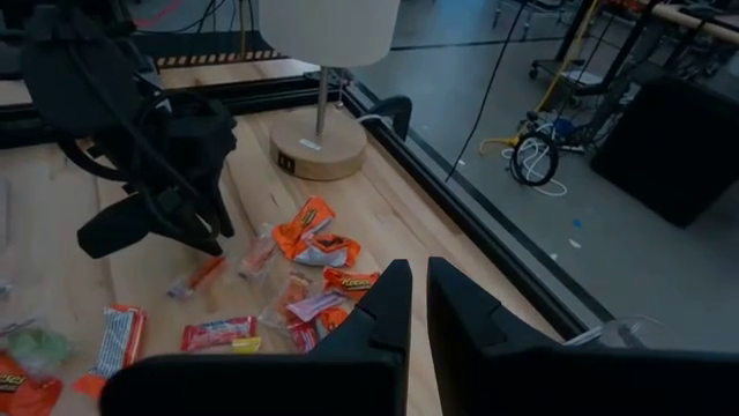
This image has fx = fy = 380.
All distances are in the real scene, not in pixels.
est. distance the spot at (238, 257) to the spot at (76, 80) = 8.7in
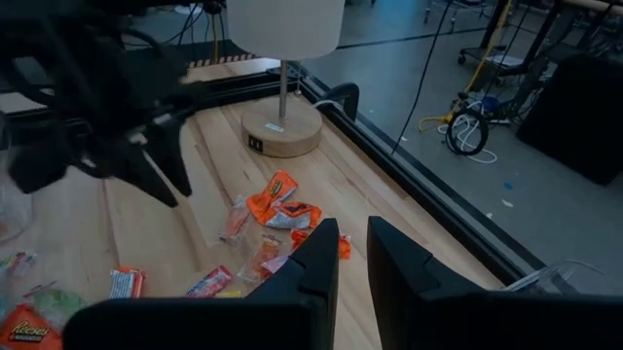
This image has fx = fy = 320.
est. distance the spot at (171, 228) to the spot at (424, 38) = 154.7in
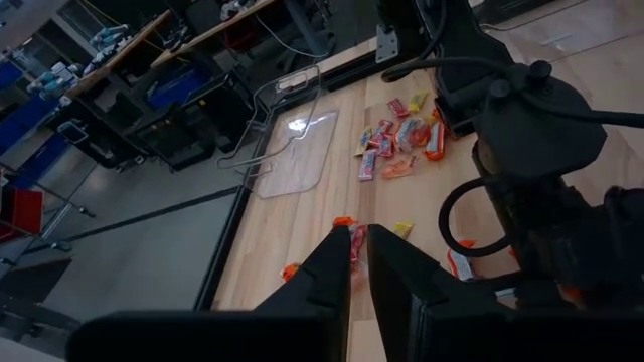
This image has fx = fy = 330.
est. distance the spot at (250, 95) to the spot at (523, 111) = 104.6in
